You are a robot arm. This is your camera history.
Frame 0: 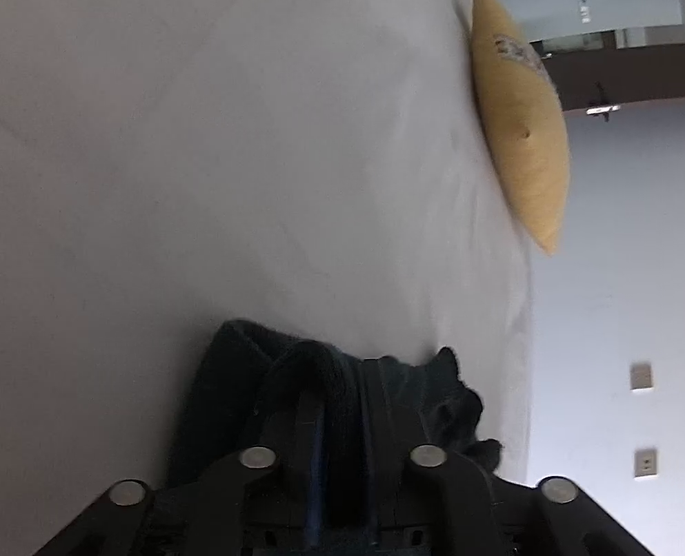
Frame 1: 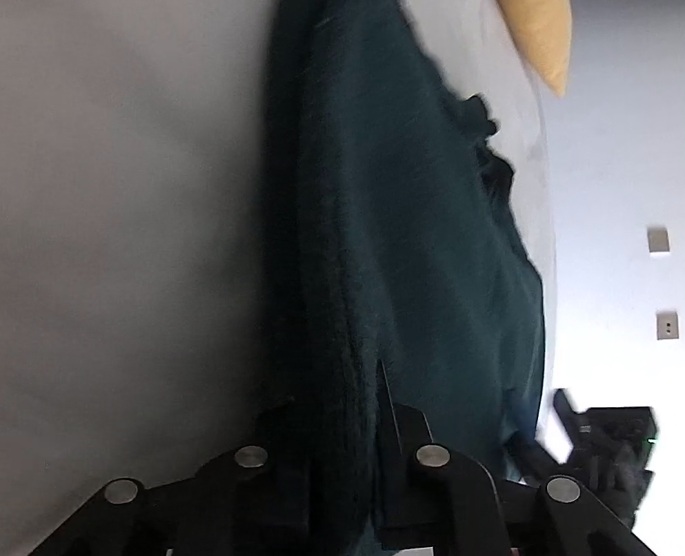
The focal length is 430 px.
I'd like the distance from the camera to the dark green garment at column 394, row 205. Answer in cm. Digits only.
16.6
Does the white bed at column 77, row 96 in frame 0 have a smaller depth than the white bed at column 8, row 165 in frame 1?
No.
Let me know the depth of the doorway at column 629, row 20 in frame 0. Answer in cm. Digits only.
246.8
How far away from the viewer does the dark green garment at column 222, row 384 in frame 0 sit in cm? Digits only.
13.0
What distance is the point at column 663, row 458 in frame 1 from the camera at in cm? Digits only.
123.0
